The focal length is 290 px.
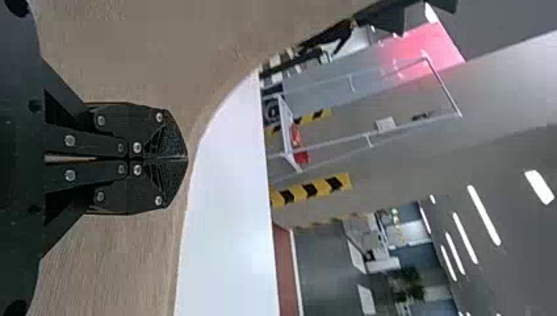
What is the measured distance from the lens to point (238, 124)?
0.47 metres

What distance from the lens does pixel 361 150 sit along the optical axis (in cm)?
207.8

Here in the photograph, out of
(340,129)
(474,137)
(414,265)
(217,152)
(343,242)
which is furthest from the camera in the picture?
(414,265)

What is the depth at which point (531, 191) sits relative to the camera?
11.420ft

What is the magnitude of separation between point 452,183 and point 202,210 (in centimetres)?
247.0

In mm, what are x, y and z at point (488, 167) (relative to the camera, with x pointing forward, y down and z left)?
(2111, 82, -1533)

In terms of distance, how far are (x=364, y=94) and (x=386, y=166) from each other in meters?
0.67

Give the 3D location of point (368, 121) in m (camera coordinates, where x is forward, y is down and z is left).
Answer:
(2.199, -0.270, -0.661)

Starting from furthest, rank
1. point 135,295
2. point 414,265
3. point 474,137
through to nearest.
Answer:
point 414,265 → point 474,137 → point 135,295

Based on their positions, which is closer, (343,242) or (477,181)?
(477,181)

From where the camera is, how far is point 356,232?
7139mm

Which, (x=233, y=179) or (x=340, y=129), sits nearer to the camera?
(x=233, y=179)

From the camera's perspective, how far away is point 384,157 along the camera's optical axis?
2013mm

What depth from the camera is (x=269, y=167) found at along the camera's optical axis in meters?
2.26

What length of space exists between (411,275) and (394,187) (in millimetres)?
12310

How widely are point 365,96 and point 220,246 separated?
7.227 ft

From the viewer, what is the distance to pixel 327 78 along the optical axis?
255.2 centimetres

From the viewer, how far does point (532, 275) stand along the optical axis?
418.1 centimetres

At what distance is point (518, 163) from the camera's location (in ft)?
6.95

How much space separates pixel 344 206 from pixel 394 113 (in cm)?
85.9

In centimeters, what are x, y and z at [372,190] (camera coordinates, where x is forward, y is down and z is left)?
(221.3, 25.9, -69.6)

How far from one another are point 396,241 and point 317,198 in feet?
38.39
